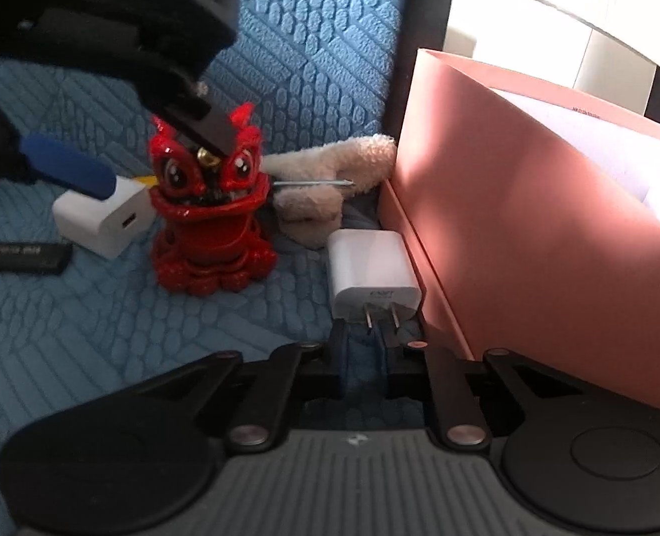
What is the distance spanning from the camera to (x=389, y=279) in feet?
0.557

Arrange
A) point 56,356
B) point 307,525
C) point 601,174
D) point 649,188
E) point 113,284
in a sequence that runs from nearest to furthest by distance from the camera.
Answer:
point 307,525, point 601,174, point 56,356, point 113,284, point 649,188

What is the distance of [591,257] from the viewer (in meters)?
0.077

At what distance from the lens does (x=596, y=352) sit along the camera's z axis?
0.076 m

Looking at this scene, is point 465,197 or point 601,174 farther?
point 465,197

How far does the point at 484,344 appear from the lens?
131mm

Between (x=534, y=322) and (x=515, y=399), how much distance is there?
47 mm

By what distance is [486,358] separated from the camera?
0.281 ft

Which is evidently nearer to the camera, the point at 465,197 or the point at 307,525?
the point at 307,525

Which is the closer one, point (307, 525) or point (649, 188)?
point (307, 525)

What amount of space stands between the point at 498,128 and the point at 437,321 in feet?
0.302

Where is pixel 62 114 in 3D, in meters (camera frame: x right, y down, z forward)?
(-0.202, -0.109, 0.203)

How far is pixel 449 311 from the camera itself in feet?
0.520

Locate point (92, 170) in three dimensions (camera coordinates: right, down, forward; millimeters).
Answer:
(-113, -44, 143)

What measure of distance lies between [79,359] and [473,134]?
0.205m

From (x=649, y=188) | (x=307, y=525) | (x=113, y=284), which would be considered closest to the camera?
(x=307, y=525)

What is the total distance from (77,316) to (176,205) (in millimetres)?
84

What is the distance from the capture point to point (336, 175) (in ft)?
0.727

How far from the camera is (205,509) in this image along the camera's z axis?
0.137 ft

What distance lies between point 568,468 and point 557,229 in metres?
0.070

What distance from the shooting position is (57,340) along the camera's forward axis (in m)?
0.148

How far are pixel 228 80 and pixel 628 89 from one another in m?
0.428

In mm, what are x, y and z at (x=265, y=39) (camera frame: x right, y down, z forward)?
(-44, -144, 199)
